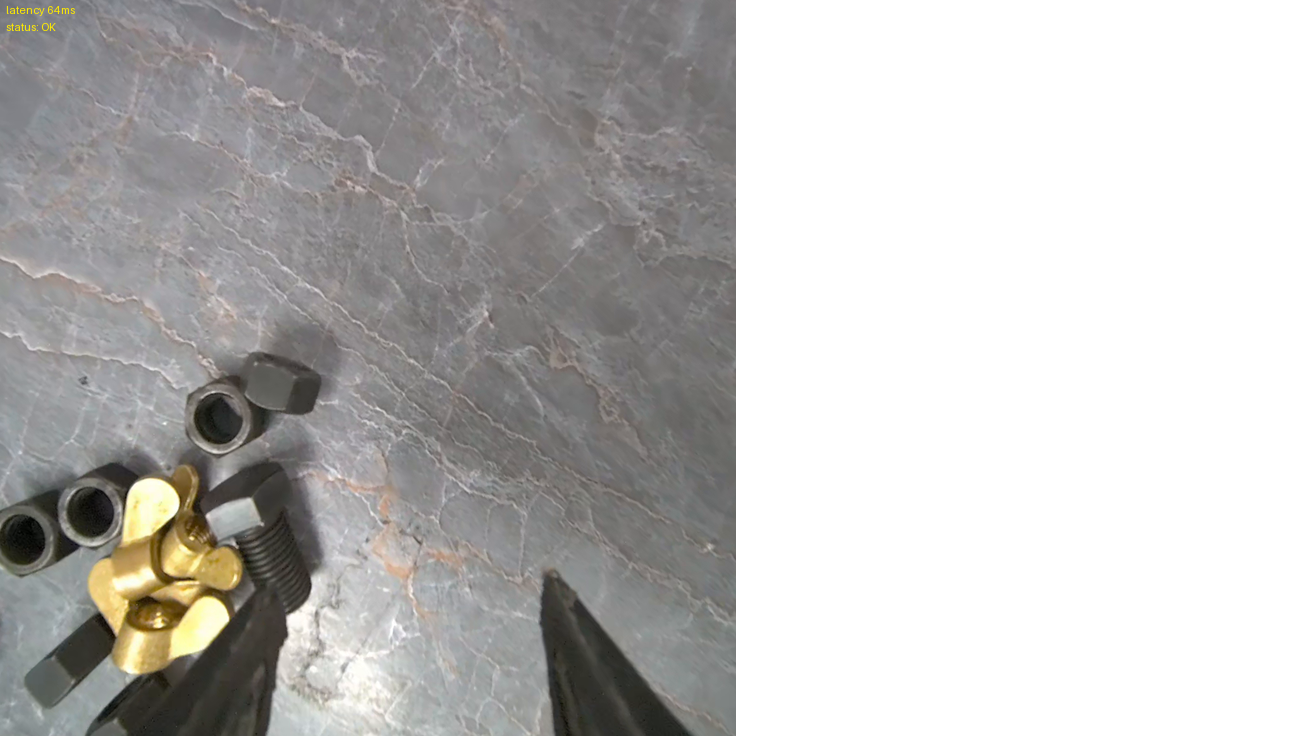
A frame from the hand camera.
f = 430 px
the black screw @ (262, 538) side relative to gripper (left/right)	Left
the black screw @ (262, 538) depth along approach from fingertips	29 mm
